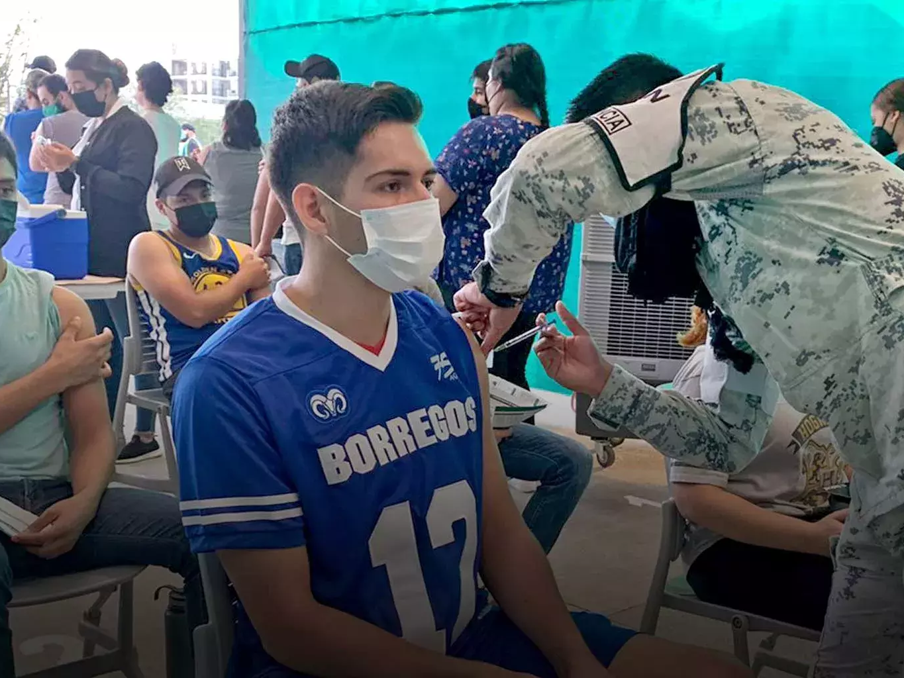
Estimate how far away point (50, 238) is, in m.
3.303
